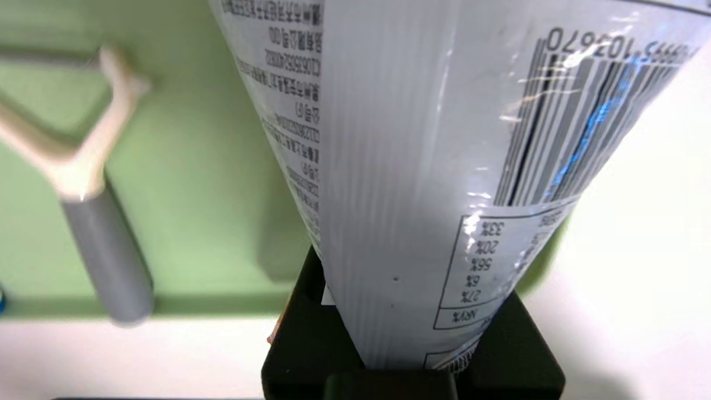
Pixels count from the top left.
| the spot at x=579, y=267 depth estimate | 19.3 centimeters |
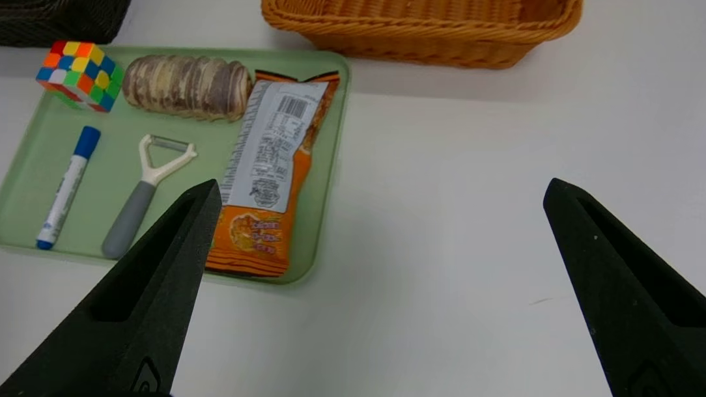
| the spot at x=97, y=379 depth estimate | 6.0 centimeters |
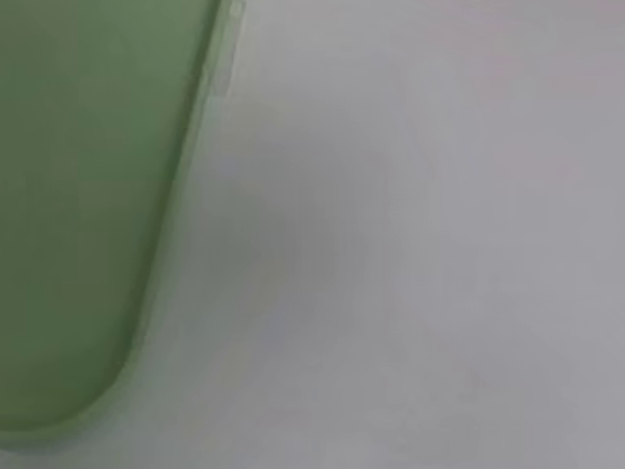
| the spot at x=541, y=111 depth estimate | 31.3 centimeters |
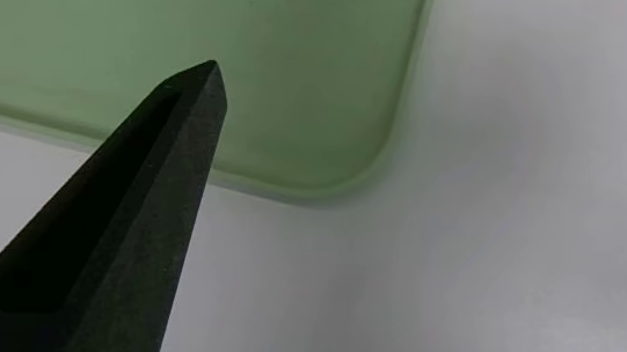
| the spot at x=359, y=204 depth estimate | 29.4 centimeters |
